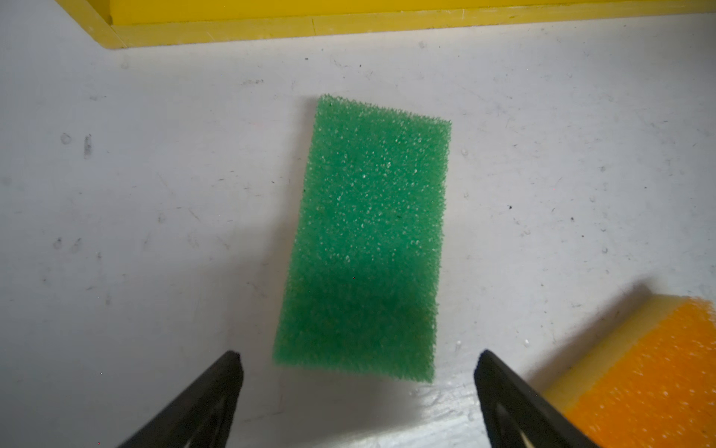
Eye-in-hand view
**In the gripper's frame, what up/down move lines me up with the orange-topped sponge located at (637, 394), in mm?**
32 mm down

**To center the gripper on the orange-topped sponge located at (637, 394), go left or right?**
Right

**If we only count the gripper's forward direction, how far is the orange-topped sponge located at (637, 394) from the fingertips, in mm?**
6 mm

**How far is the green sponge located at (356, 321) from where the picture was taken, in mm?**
108 mm

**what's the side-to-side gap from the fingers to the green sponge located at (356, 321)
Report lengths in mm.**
1 mm right

